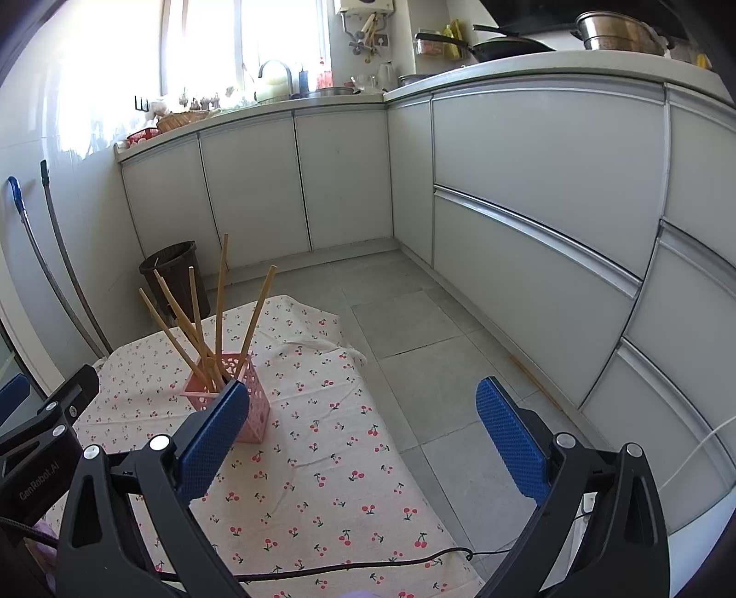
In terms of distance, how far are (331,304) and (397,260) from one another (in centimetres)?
45.0

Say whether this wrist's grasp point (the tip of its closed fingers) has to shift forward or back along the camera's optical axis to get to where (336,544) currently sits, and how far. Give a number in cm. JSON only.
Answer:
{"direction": "forward", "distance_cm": 8.0}

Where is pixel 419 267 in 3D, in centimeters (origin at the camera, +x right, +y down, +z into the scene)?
(25.6, -16.7, 127.1)

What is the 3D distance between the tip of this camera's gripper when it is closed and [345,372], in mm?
305

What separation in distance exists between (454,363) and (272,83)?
5.276 feet

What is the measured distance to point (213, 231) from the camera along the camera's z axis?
1.091 metres

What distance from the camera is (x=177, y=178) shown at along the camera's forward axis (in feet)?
3.003

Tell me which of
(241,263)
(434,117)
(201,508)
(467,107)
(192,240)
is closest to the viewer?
(201,508)

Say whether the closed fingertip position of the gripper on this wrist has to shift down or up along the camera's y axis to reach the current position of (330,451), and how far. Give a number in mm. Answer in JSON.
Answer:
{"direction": "down", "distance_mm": 142}

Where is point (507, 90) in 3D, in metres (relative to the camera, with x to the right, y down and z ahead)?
(0.322, -0.476, 0.435)

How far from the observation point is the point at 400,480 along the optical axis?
0.271 meters

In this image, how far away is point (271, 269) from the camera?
30.1cm

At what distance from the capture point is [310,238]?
126.2 cm

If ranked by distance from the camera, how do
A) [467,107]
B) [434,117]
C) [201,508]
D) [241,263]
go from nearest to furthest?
[201,508], [467,107], [434,117], [241,263]

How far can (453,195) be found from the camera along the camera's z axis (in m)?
0.792

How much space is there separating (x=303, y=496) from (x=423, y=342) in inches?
25.67

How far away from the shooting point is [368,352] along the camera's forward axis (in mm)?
837

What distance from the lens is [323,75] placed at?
4.195 feet

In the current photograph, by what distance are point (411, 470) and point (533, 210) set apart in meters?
0.611

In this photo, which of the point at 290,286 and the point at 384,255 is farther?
the point at 384,255

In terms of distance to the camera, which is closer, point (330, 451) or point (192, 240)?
point (330, 451)

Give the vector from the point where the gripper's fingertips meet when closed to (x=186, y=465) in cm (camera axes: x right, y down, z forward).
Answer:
(-4.7, 0.6, -7.4)

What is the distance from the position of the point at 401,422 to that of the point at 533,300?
42.5cm

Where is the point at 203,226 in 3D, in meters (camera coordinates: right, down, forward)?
(-0.695, -0.338, 1.065)

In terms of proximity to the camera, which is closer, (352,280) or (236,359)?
(236,359)

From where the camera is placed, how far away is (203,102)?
3.832 feet

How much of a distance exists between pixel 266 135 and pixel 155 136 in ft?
1.631
